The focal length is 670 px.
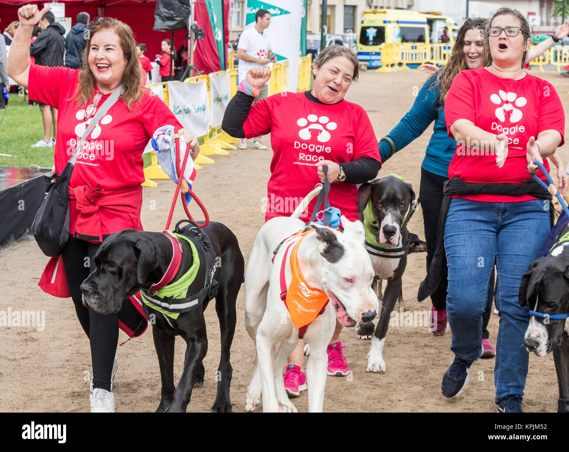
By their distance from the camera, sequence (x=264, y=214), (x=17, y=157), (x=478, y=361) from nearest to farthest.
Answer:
(x=478, y=361)
(x=264, y=214)
(x=17, y=157)

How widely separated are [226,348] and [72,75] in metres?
1.78

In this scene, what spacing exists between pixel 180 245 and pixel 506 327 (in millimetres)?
1836

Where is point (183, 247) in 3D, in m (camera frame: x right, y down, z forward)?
(-0.51, 0.11, 3.43)

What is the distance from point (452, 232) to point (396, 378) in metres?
1.21

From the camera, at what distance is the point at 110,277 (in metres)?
3.13

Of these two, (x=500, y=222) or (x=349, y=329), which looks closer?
(x=500, y=222)

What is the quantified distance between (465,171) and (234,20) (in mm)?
46703

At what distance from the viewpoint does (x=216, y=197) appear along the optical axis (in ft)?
31.7

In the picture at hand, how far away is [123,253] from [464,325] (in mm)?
1947

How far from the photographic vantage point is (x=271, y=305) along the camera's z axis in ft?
11.0

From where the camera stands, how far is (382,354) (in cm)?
495

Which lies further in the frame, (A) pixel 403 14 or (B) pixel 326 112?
(A) pixel 403 14

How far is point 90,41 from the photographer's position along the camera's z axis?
11.8 feet

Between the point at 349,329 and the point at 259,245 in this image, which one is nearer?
the point at 259,245

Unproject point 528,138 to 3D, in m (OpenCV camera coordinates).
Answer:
(1.29, -0.46, 3.56)

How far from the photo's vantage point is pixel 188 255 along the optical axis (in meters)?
3.43

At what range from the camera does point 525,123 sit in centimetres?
355

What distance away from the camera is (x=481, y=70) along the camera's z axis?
12.2 ft

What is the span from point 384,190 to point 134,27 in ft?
69.3

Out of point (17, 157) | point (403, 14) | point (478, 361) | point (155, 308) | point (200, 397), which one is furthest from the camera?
point (403, 14)

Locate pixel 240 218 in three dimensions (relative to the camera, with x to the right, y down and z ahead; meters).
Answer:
(-0.56, -0.09, 8.52)

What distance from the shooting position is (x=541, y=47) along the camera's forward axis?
582 centimetres
